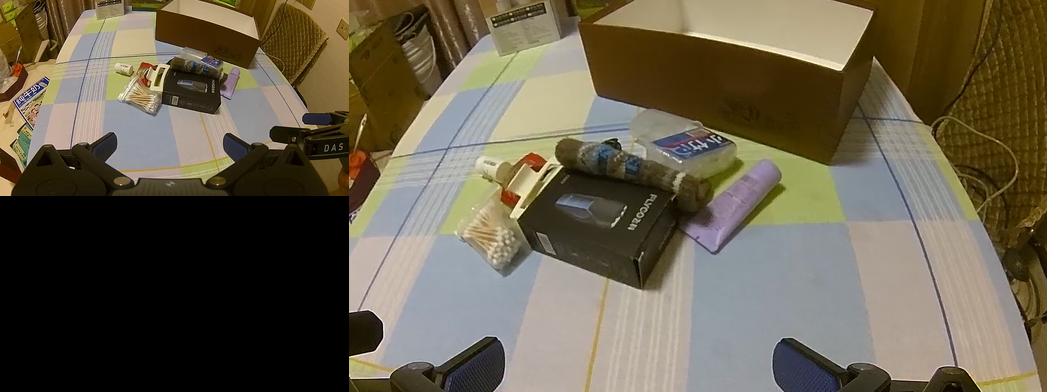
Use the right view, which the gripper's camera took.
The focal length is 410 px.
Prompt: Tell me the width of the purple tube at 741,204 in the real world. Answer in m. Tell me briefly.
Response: My estimate is 0.03m.

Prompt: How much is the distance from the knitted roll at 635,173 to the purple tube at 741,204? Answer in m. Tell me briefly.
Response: Straight line: 0.10m.

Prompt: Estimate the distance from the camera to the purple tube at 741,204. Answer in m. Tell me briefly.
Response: Somewhere near 0.37m.

